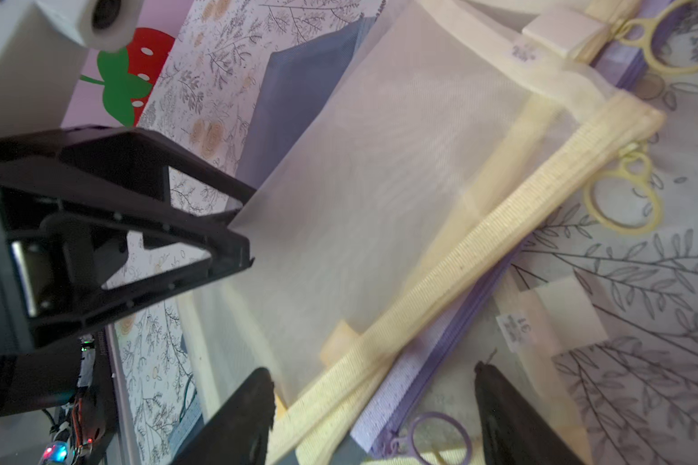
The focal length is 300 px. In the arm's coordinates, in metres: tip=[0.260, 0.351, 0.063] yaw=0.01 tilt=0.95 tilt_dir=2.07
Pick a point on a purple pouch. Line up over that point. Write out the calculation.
Purple pouch: at (409, 394)
Going straight down, the gripper lands at: (418, 375)
Error right in the picture ~ -0.005 m
Error up in the picture ~ -0.007 m
Picture right, in the arm's axes = (cos(yaw), sin(yaw)) = (cos(0.01), sin(0.01)) = (1.000, 0.010)
Picture up, in the arm's axes = (-sin(yaw), cos(yaw)) = (-0.010, 1.000)
Move = error right * picture right + error up * picture up = -0.005 * (1.000, 0.010) + (-0.007) * (-0.010, 1.000) = (-0.005, -0.007) m
New position = tip + move = (0.260, 0.351) + (-0.005, -0.007) = (0.255, 0.344) m
Distance to move = sqrt((-0.005)**2 + (-0.007)**2) = 0.009 m
Lined up already (within 0.02 m)? 0.009 < 0.02, so yes
